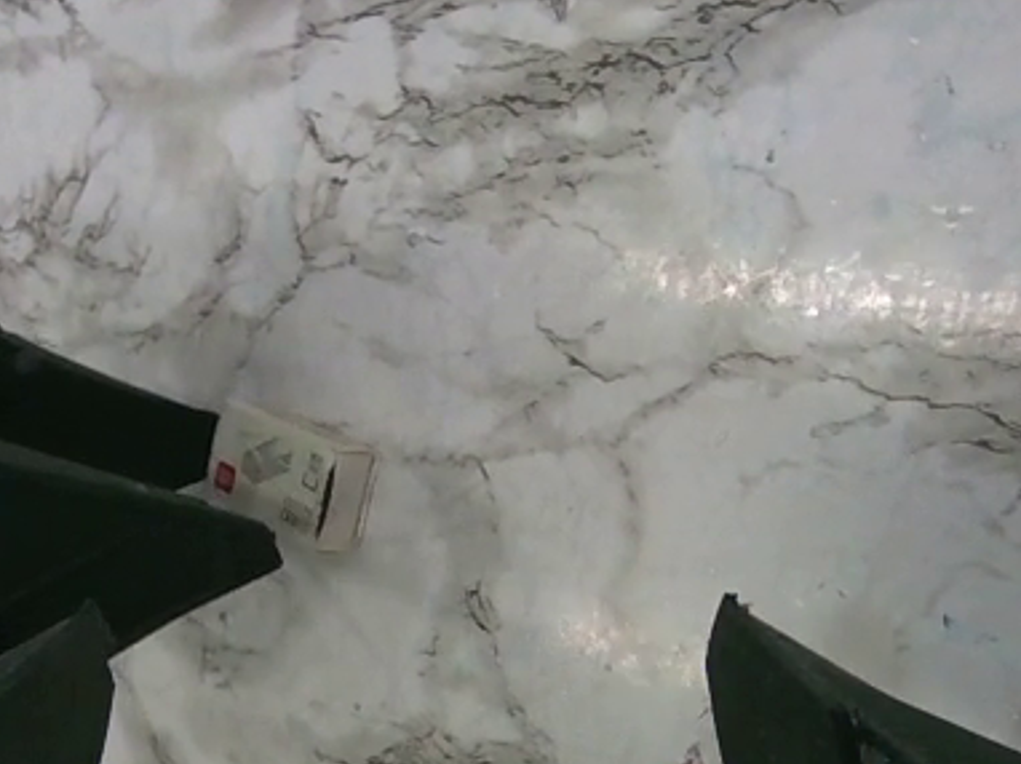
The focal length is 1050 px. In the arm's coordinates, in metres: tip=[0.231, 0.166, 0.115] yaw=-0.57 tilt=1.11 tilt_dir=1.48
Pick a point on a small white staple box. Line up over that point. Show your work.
Small white staple box: pixel (279, 468)
Where the gripper would land: (744, 605)
Offset right in the picture: about -0.134 m
Offset up in the picture: about 0.037 m
Picture right, in the arm's axes = (cos(yaw), sin(yaw)) = (cos(-0.57), sin(-0.57)) = (0.842, -0.540)
Picture up, in the arm's axes = (-sin(yaw), cos(yaw)) = (0.540, 0.842)
Move = offset right * picture right + offset up * picture up = -0.134 * (0.842, -0.540) + 0.037 * (0.540, 0.842) = (-0.093, 0.104) m
New position = tip + move = (0.231, 0.166) + (-0.093, 0.104) = (0.138, 0.270) m
Distance to move = sqrt((-0.093)^2 + 0.104^2) = 0.140 m
Lined up to begin with (within 0.02 m)? 0.140 >= 0.02, so no
